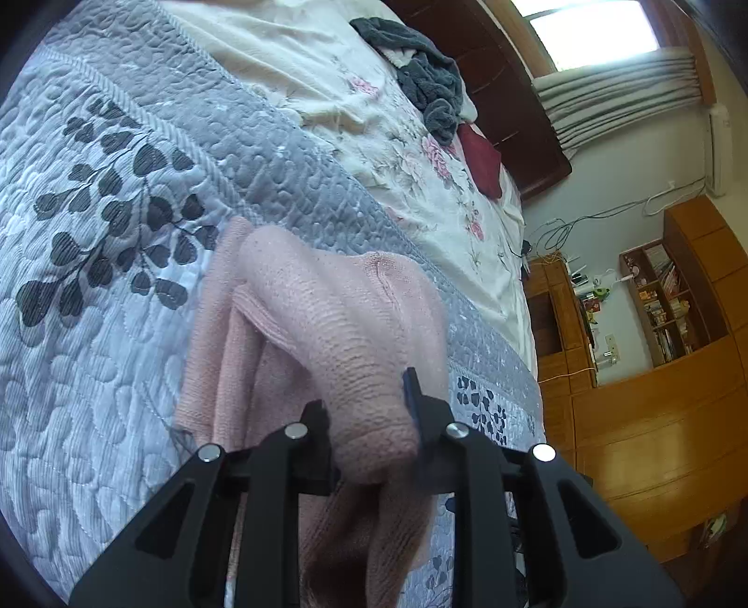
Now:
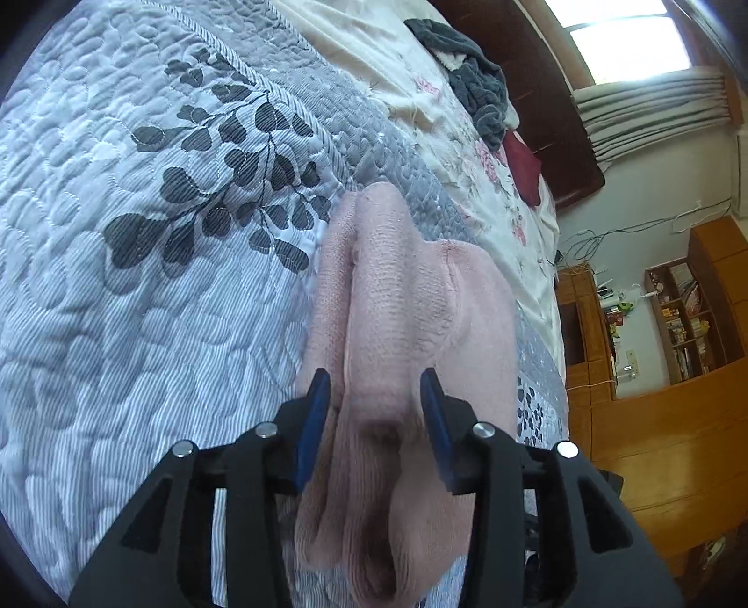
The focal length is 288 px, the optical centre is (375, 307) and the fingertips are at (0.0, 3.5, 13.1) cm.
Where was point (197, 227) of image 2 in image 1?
[83, 281]
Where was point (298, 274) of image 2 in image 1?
[177, 310]
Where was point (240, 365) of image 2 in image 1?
[126, 399]
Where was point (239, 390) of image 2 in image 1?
[126, 420]
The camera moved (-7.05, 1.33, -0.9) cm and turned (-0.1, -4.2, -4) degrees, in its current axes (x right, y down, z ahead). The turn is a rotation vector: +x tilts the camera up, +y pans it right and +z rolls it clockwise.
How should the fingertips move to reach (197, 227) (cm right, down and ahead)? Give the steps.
Match in image 1: (83, 281)
Lens distortion: too large to triangulate
Estimated depth ≈ 12.0 cm
Right of the camera ≈ -8.9 cm
Down from the camera ≈ -4.0 cm
Offset = (right, down, depth) − fingertips = (-8.9, -4.0, 12.0) − (0.0, 3.5, 13.1) = (-8.9, -7.5, -1.1) cm
Between the fingers? no
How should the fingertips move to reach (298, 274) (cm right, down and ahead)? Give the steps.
Match in image 1: (177, 310)
Lens distortion: too large to triangulate
Estimated depth ≈ 17.5 cm
Right of the camera ≈ -4.8 cm
Down from the camera ≈ -2.1 cm
Offset = (right, down, depth) − fingertips = (-4.8, -2.1, 17.5) − (0.0, 3.5, 13.1) = (-4.8, -5.6, 4.4) cm
Between the fingers? no
